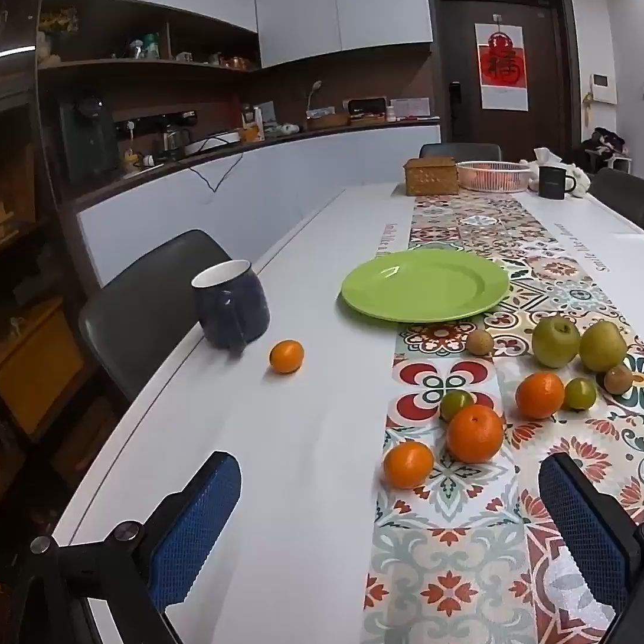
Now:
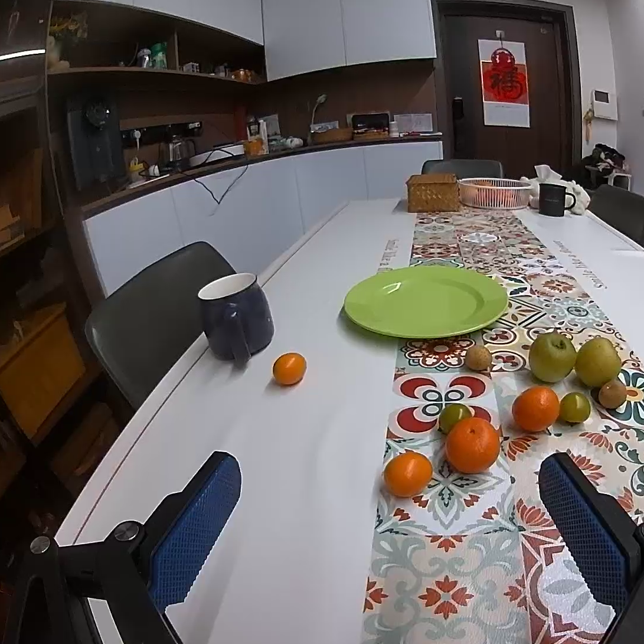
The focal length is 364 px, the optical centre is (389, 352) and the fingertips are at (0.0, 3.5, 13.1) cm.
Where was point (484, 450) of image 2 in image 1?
[487, 438]
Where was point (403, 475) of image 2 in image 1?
[403, 465]
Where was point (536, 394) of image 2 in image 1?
[540, 380]
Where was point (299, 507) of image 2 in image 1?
[297, 501]
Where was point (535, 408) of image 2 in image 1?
[539, 394]
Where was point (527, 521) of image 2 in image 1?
[532, 513]
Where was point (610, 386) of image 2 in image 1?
[616, 372]
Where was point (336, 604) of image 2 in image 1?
[336, 600]
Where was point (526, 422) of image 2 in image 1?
[530, 409]
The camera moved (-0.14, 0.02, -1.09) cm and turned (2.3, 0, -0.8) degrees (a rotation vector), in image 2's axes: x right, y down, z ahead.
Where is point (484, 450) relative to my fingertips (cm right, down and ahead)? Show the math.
In image 1: (487, 438)
Lens distortion: small
With the camera's turn undone = (487, 438) rotated by (-2.3, 0, 0.8) degrees = (487, 455)
Parallax in y = 455 - 450 = 5 px, too small to triangulate
Estimated depth ≈ 24.5 cm
Right of the camera ≈ 6.7 cm
Down from the camera ≈ 6.9 cm
Offset = (right, down, depth) - fingertips = (6.7, 6.9, 24.5) - (0.0, 3.5, 13.1) = (6.7, 3.4, 11.4) cm
Between the fingers? no
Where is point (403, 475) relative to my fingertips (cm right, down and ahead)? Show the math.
In image 1: (403, 465)
Lens distortion: small
With the camera's turn undone = (403, 465) rotated by (-2.3, 0, 0.8) degrees = (401, 481)
Parallax in y = 481 - 475 = 6 px, too small to triangulate
Estimated depth ≈ 23.9 cm
Right of the camera ≈ 1.0 cm
Down from the camera ≈ 8.4 cm
Offset = (right, down, depth) - fingertips = (1.0, 8.4, 23.9) - (0.0, 3.5, 13.1) = (1.0, 4.9, 10.8) cm
Between the fingers? no
